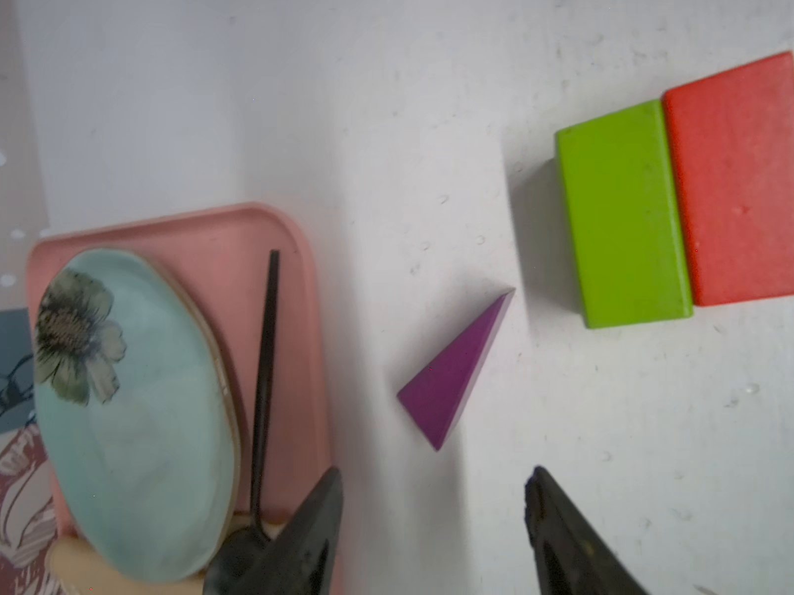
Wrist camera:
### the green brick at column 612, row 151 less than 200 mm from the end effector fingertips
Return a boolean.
True

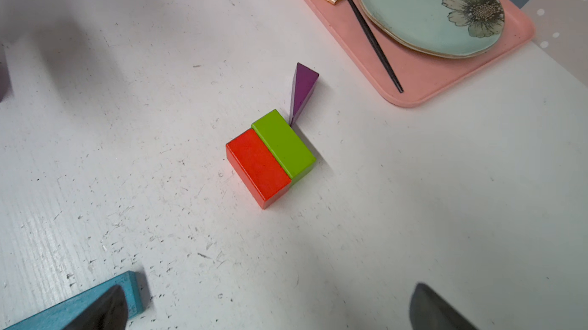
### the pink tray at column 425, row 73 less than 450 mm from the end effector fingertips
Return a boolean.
True

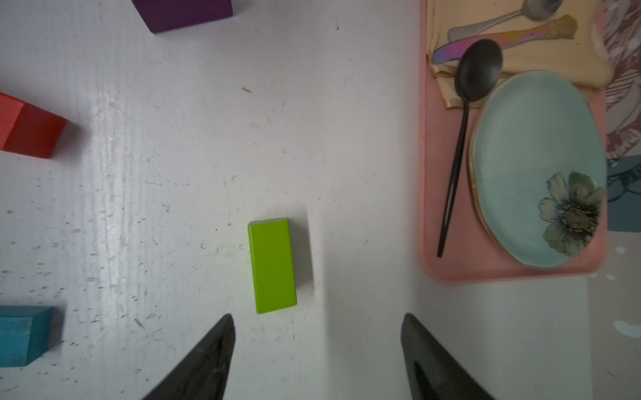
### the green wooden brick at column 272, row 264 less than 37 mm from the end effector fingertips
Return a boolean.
False

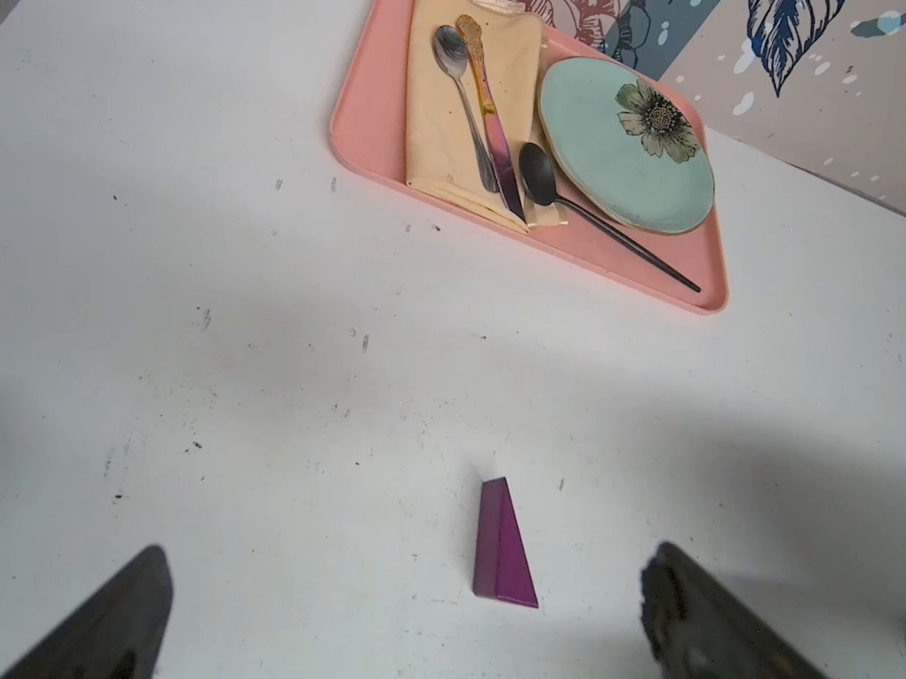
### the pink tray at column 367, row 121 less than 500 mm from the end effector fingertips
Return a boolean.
True

